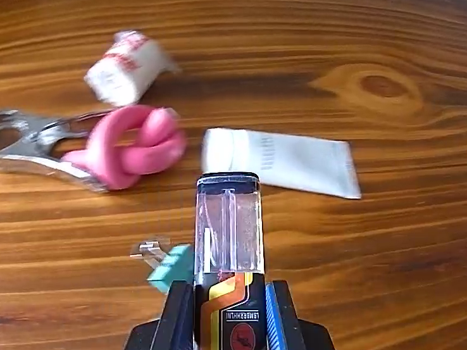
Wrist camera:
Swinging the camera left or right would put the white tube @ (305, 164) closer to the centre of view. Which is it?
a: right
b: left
a
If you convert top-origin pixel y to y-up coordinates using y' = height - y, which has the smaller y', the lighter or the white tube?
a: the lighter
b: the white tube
a
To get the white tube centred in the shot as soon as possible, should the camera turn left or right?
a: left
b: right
b
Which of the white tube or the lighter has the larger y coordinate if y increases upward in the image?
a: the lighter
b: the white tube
b
